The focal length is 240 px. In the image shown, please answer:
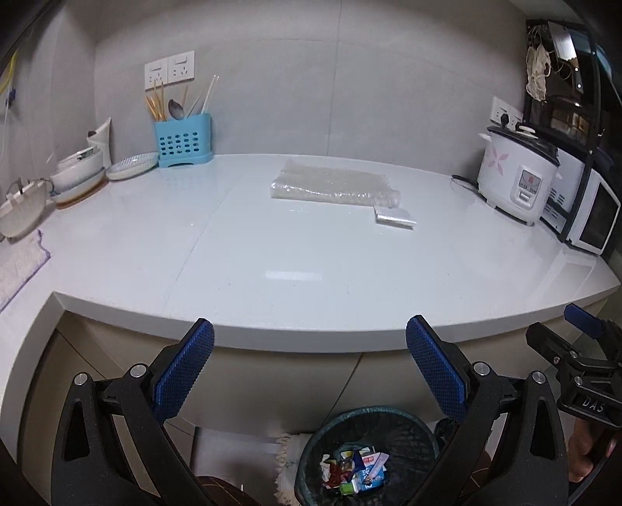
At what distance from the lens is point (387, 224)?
1.116 feet

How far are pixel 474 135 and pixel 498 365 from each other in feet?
2.147

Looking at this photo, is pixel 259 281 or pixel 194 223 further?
pixel 194 223

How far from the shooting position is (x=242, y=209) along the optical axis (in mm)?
348

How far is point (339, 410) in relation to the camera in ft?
1.329

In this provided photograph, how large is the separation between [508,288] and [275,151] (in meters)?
0.615

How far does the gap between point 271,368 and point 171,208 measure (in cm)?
29.4

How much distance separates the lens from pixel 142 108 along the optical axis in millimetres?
481

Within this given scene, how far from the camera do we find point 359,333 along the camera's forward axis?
0.640 feet

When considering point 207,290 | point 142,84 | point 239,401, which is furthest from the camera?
point 142,84

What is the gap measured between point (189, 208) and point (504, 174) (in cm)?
68.3

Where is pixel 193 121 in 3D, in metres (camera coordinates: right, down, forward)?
(-0.283, -0.331, 0.474)

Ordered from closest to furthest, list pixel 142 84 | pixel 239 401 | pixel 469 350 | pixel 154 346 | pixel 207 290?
pixel 207 290 → pixel 154 346 → pixel 469 350 → pixel 239 401 → pixel 142 84

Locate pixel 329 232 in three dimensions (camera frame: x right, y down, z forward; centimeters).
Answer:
(2.7, -3.0, 31.1)

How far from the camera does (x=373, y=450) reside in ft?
1.502

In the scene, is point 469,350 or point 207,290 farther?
point 469,350

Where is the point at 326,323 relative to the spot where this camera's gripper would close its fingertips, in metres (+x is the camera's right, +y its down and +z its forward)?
(0.015, 0.023, 0.067)

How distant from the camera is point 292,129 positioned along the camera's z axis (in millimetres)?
574

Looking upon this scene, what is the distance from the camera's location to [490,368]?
60 mm

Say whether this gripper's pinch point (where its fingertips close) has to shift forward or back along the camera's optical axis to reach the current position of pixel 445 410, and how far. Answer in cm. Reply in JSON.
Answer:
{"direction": "back", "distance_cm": 6.8}

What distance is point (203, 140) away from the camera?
519 millimetres

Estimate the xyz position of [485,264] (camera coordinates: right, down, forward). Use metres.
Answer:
(0.258, 0.013, 0.280)

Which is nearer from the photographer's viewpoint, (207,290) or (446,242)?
(207,290)

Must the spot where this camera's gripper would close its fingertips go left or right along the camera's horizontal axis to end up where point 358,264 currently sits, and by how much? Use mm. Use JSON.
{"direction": "right", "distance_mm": 56}

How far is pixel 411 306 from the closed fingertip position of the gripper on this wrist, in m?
0.133

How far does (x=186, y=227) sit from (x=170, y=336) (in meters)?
0.161

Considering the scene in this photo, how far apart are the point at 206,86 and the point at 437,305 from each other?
695 mm
